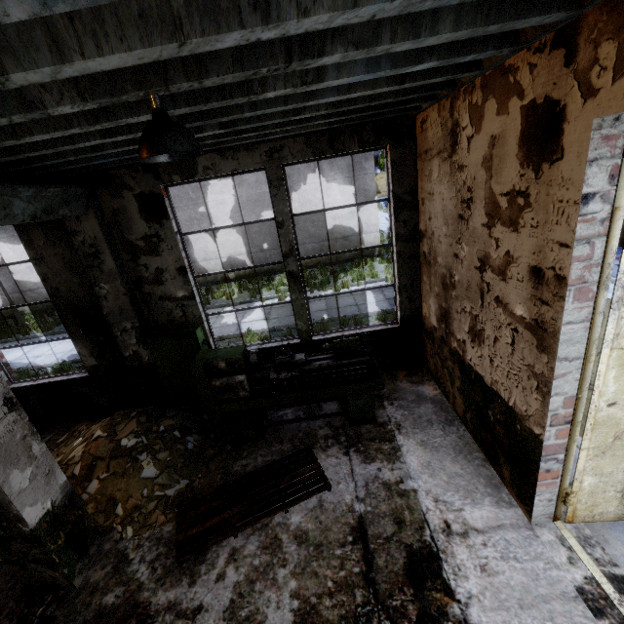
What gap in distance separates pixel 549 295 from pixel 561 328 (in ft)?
0.91

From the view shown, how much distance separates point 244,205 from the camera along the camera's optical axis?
1459 centimetres

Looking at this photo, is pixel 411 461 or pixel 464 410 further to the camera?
pixel 464 410

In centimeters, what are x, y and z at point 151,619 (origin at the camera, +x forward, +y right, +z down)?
(319, -164, 314)

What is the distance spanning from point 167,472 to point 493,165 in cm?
578

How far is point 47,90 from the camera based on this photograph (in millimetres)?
1907

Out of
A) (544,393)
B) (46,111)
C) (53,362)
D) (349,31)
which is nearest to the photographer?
(349,31)

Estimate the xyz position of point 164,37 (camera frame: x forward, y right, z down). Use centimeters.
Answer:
(143, -68, -126)

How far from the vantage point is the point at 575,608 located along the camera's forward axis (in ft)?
9.05

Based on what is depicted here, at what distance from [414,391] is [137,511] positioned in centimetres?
474

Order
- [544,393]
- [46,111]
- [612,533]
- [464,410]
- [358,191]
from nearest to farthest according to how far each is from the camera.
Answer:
[46,111] → [544,393] → [612,533] → [464,410] → [358,191]

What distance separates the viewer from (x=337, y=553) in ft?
11.4

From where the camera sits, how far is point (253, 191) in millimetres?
14383

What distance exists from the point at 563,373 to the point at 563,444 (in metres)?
0.83

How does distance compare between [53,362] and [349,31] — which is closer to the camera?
[349,31]

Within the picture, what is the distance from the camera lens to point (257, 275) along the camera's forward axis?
15859 millimetres

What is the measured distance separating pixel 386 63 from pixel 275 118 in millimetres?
1414

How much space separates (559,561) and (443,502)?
3.67ft

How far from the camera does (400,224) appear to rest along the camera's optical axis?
5363 mm

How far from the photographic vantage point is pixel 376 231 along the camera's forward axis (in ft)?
50.0

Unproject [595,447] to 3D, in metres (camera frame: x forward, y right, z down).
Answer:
(2.95, 2.68, 1.28)

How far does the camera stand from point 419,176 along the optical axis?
5016mm

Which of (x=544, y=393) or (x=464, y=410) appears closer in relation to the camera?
(x=544, y=393)
